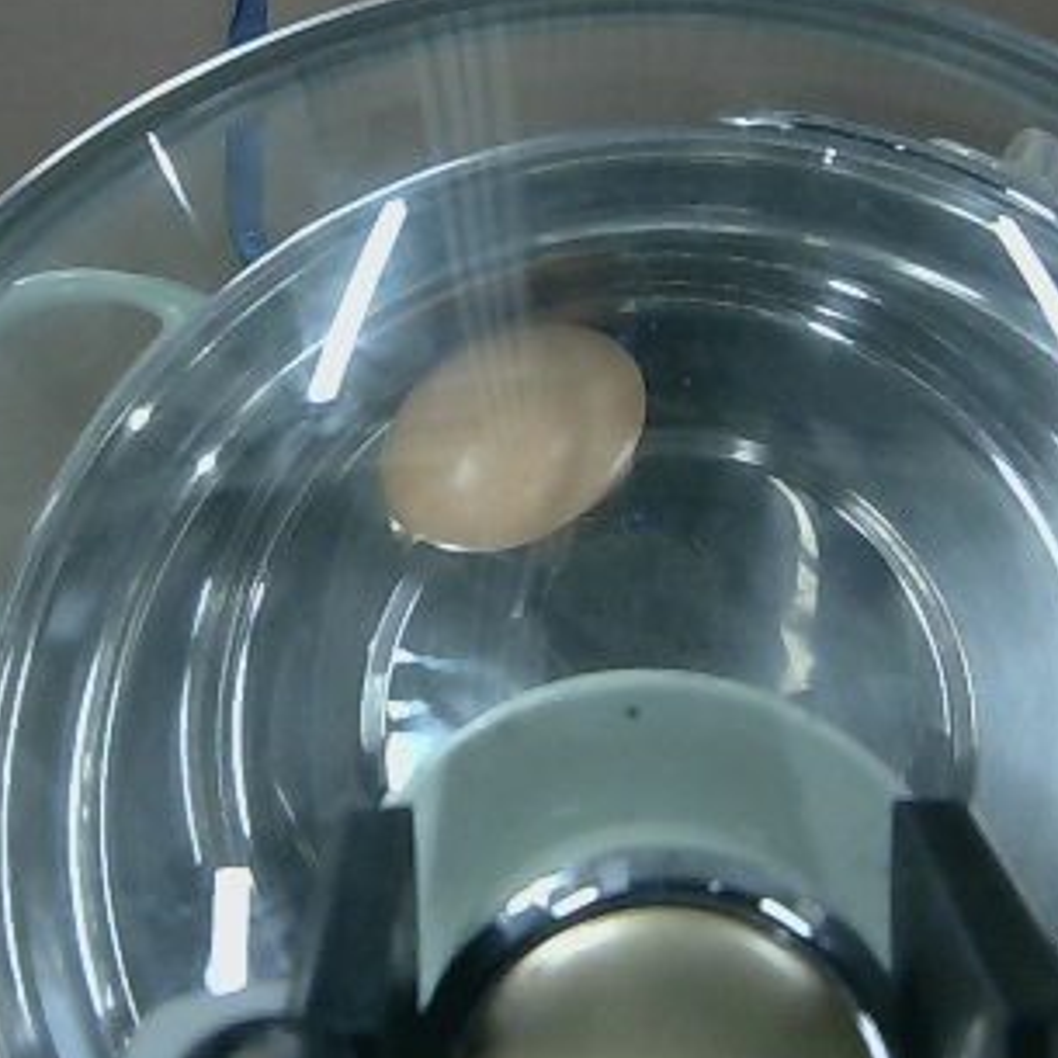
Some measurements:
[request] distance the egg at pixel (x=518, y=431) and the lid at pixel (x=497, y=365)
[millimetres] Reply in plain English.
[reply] 18 mm or so.
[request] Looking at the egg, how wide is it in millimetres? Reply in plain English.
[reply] I'd put it at 47 mm.
